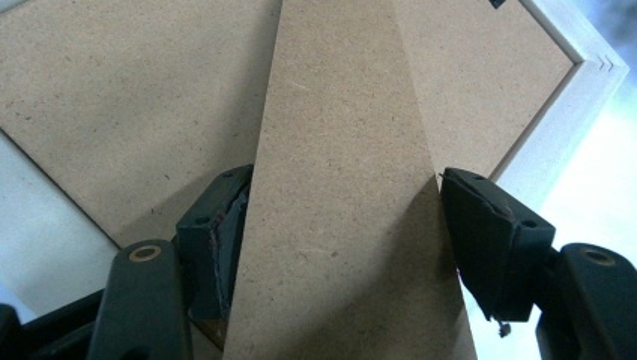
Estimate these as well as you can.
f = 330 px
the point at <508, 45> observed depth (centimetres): 15.9
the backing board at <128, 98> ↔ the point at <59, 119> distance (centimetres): 2.3
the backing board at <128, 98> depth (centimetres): 11.8
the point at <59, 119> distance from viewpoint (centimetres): 11.0
